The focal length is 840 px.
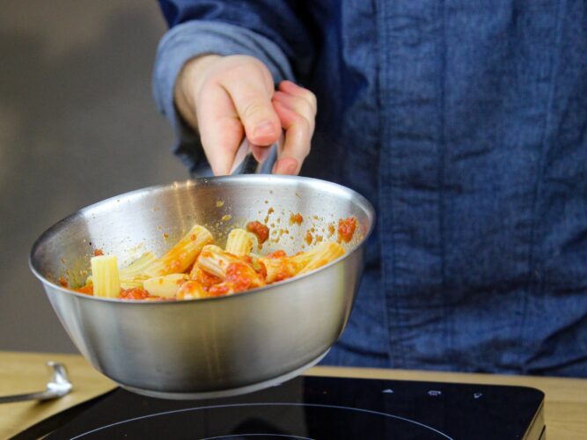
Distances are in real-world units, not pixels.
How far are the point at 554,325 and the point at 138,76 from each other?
1.15 meters

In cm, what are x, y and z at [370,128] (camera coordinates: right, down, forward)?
(8, -10, 92)

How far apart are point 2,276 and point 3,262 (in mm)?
32

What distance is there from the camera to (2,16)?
1859 millimetres

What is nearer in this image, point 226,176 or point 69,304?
point 69,304

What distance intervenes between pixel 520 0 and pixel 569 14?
50mm

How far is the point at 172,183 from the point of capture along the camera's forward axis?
2.16 ft

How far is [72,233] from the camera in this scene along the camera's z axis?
0.61 meters

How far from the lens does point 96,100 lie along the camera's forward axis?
182 cm

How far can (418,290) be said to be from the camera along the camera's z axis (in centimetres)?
94

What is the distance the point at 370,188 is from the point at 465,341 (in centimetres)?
20

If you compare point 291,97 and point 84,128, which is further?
point 84,128

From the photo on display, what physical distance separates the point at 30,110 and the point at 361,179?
3.70ft

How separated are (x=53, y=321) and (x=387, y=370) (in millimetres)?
1263

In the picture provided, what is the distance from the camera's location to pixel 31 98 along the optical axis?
185cm

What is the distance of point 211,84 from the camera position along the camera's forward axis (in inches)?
29.4

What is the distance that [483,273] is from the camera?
92cm

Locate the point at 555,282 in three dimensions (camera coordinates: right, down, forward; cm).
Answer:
(28, 7, 91)

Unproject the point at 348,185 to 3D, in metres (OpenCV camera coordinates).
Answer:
(0.06, -0.04, 0.97)

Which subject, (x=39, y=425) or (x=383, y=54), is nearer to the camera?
(x=39, y=425)

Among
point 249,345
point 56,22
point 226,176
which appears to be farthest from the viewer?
point 56,22

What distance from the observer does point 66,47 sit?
1813 mm

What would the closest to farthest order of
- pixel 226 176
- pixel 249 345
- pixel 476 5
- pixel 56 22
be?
pixel 249 345 → pixel 226 176 → pixel 476 5 → pixel 56 22
